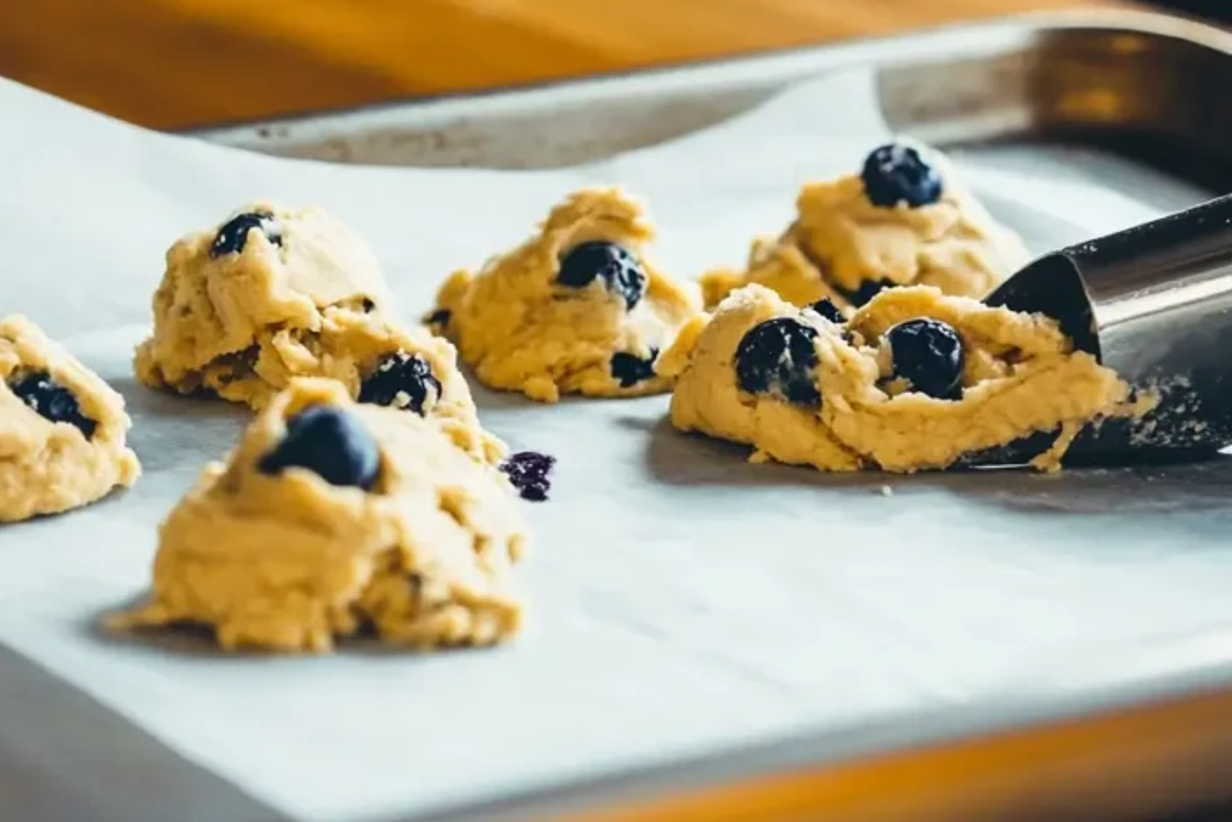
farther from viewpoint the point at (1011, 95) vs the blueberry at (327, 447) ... point at (1011, 95)
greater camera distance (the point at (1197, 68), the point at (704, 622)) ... point at (1197, 68)
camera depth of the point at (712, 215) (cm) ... 83
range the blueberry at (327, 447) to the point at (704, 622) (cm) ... 6
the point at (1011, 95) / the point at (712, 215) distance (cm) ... 8
